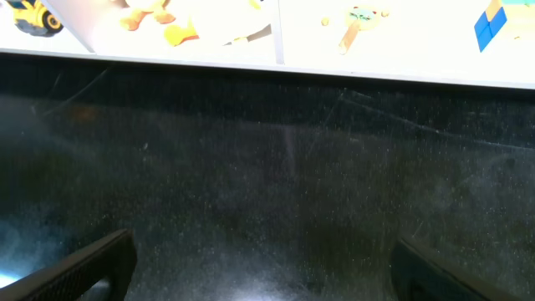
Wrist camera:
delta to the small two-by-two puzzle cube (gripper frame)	Right 10.4 inches, up 2.5 inches, forward 10.7 inches
